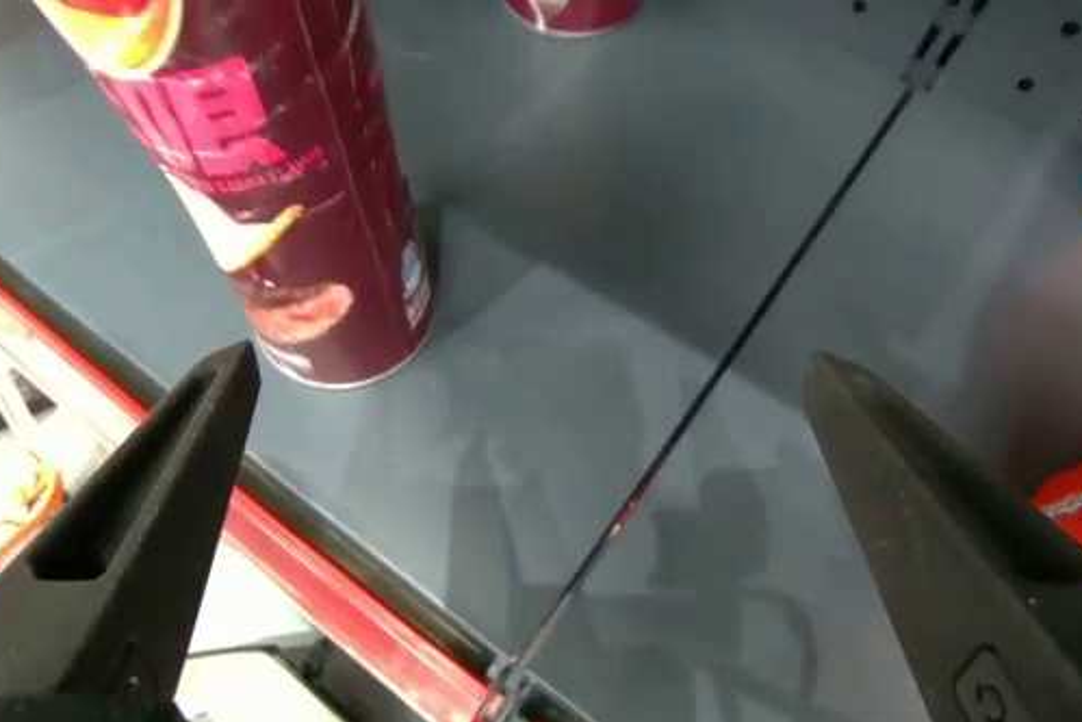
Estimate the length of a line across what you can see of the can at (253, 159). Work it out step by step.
Actual size ~ 5.6 cm
Edges: (184, 206), (380, 77)
Apparent size = sqrt((380 - 184)**2 + (206 - 77)**2) = 235 px
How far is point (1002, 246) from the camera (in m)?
0.28
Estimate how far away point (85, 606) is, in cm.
7.0
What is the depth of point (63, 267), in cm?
30.3
